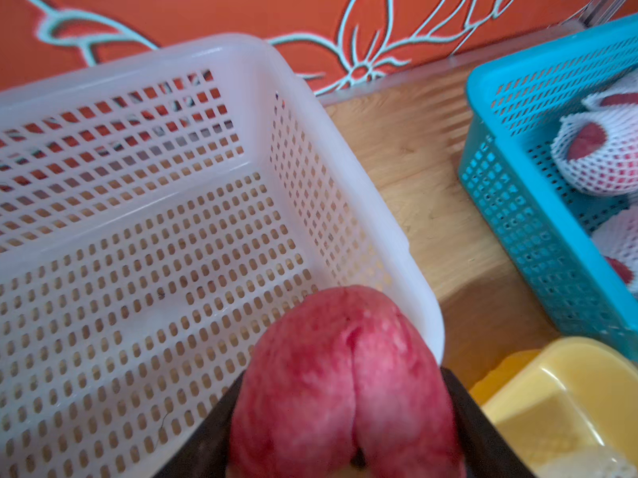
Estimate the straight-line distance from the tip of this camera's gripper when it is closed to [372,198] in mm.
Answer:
96

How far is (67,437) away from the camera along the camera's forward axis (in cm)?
21.5

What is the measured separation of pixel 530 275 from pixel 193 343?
30.8 cm

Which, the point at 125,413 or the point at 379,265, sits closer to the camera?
the point at 379,265

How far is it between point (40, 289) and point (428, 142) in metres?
0.389

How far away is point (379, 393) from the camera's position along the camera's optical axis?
67mm

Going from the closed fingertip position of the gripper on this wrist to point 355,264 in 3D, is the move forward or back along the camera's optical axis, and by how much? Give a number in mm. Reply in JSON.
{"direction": "forward", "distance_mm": 95}

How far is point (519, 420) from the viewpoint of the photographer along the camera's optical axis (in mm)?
209

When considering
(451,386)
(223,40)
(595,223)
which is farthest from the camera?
(595,223)

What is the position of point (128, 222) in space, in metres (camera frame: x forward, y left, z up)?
(0.263, 0.170, 0.015)

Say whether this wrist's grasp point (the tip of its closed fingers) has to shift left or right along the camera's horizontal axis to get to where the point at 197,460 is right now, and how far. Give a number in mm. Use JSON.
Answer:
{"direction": "left", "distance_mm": 38}

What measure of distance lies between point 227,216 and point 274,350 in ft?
0.685

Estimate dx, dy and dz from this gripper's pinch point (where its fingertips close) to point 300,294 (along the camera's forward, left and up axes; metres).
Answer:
(0.148, 0.025, 0.002)

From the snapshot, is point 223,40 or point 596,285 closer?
point 596,285

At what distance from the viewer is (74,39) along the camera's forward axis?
223mm

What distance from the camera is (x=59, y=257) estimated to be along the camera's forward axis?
252mm

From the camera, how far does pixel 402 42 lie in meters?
0.329

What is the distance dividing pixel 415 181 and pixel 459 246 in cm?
8.1

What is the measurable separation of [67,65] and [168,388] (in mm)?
253

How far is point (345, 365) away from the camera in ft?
0.222

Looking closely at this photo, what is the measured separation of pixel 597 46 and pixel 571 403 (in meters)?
0.317

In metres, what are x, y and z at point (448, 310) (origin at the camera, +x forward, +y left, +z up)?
(0.242, -0.123, -0.063)

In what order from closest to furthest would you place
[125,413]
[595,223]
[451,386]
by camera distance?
1. [451,386]
2. [125,413]
3. [595,223]

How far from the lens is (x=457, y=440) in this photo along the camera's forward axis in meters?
0.070

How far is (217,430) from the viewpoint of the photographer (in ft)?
0.236

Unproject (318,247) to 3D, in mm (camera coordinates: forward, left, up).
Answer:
(242, -1, -6)

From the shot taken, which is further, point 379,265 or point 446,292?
point 446,292
